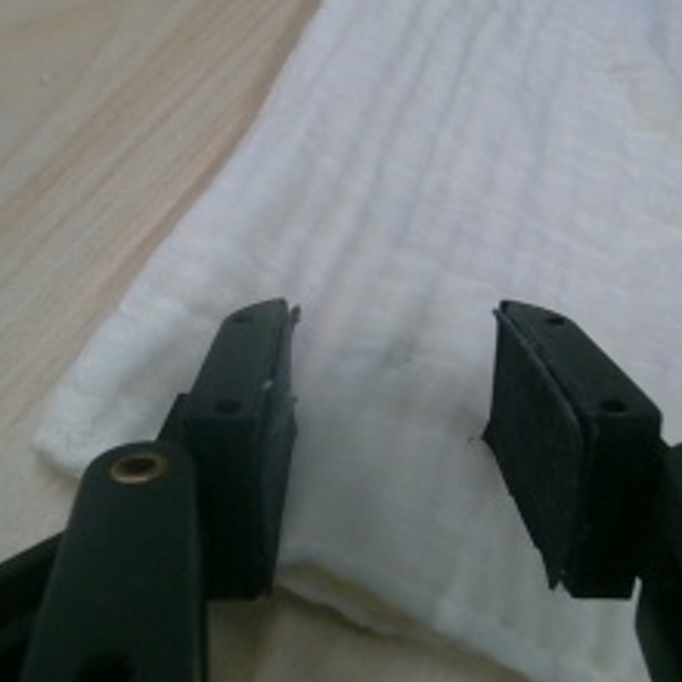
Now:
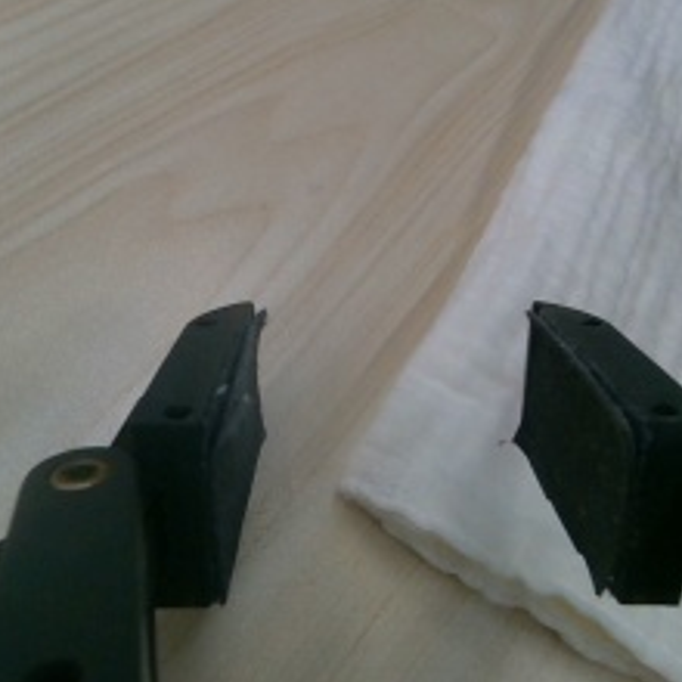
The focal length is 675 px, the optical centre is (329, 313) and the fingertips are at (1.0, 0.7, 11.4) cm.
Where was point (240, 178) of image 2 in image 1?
out of view
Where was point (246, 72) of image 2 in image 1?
out of view
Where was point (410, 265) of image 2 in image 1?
[169, 157]
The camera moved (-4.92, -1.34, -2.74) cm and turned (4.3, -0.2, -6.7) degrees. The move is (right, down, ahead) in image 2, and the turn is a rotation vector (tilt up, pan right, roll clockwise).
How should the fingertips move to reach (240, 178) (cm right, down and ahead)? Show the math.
Match in image 1: out of view, so can't triangulate
Depth ~ 16.5 cm
Right of the camera = (x - centre x) * depth / focal length = (240 - 329) * 16.5 / 675 = -2.2 cm
Down from the camera = (y - centre y) * depth / focal length = (178 - 313) * 16.5 / 675 = -3.3 cm
Offset = (right, down, depth) - fingertips = (-2.2, -3.3, 16.5) - (1.0, 0.7, 11.4) = (-3.2, -4.0, 5.1) cm
Between the fingers? no
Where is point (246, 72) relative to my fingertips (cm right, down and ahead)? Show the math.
Match in image 1: out of view, so can't triangulate
Depth ~ 18.2 cm
Right of the camera = (x - centre x) * depth / focal length = (246 - 329) * 18.2 / 675 = -2.2 cm
Down from the camera = (y - centre y) * depth / focal length = (72 - 313) * 18.2 / 675 = -6.5 cm
Offset = (right, down, depth) - fingertips = (-2.2, -6.5, 18.2) - (1.0, 0.7, 11.4) = (-3.2, -7.2, 6.8) cm
Between the fingers? no
